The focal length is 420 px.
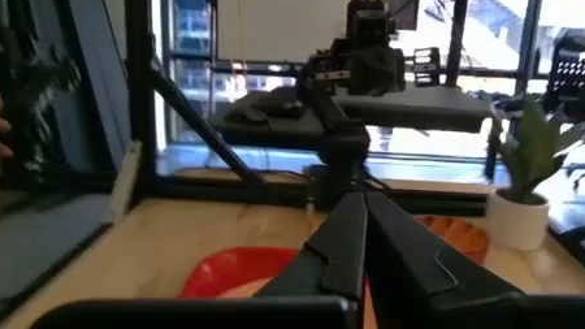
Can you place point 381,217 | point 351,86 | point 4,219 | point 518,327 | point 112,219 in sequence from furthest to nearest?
point 4,219
point 112,219
point 351,86
point 381,217
point 518,327

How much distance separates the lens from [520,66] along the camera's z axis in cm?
335.1

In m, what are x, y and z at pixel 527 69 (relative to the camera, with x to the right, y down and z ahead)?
(1.991, -0.802, 3.363)

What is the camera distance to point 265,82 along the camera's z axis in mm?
3540

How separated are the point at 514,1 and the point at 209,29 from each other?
255.4cm

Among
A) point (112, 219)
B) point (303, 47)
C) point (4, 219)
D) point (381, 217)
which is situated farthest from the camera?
point (303, 47)

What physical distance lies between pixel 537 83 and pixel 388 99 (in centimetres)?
292.3

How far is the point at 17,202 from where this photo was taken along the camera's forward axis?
3.020m

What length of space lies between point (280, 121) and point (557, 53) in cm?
188.6

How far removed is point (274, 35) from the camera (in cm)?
339.2

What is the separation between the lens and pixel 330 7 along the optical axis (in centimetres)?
326.0

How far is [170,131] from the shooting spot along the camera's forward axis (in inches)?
34.10

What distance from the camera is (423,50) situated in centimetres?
58.2

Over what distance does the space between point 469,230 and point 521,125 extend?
19.5 centimetres

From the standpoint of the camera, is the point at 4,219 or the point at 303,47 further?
the point at 303,47

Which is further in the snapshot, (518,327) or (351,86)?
(351,86)

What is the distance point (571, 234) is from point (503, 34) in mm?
3180

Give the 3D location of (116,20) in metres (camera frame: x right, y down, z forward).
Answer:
(-1.349, -1.114, 3.285)

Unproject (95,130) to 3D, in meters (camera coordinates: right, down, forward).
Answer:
(-1.394, -0.246, 3.106)

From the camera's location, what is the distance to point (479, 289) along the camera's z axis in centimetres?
5.9

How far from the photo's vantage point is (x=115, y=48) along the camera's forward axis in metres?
3.317

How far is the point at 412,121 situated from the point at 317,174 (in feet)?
1.099

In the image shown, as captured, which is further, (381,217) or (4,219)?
(4,219)
